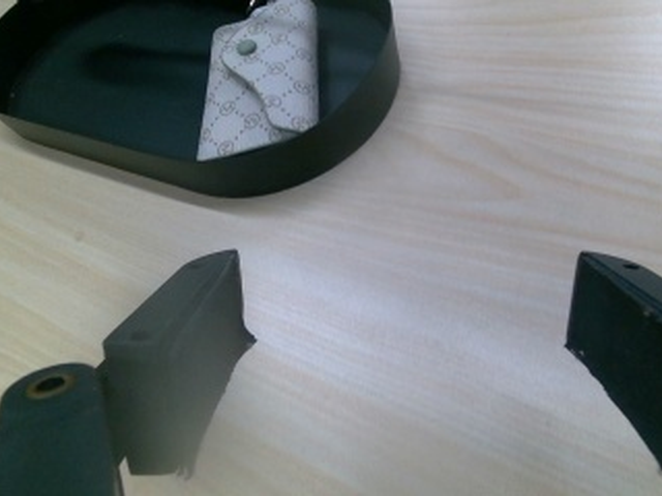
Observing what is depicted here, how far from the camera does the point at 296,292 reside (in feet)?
0.633

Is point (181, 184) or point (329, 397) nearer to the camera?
point (329, 397)

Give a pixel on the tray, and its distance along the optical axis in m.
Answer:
[342,133], 0.207 m

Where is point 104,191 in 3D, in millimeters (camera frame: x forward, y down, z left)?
(259, -32, 125)

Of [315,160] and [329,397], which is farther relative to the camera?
[315,160]

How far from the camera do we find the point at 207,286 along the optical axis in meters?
0.086

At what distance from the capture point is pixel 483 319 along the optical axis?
16.5 cm

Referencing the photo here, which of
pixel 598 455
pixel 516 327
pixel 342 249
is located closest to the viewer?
pixel 598 455

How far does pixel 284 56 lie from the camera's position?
226mm

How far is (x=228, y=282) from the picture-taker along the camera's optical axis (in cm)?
9.4

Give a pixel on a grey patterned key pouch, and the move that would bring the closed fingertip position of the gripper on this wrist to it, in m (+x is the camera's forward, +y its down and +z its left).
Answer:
(265, 79), offset (0.107, -0.090, 0.048)

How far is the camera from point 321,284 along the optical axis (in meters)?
0.191

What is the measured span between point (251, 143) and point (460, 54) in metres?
0.120

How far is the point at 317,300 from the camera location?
0.188 m

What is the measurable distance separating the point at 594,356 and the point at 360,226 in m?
0.123

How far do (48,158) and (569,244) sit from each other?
0.973 feet

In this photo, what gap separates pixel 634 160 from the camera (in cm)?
17.8

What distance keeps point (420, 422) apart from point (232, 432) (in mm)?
71

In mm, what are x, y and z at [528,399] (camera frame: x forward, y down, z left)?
(147, 52, -67)
